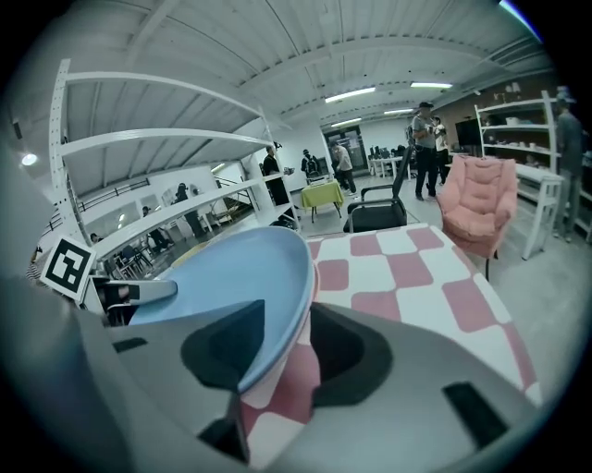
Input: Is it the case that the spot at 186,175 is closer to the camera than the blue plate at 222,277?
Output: no
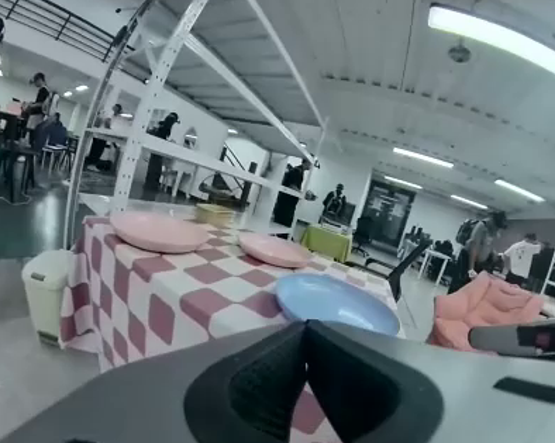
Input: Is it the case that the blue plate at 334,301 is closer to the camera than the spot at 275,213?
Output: yes
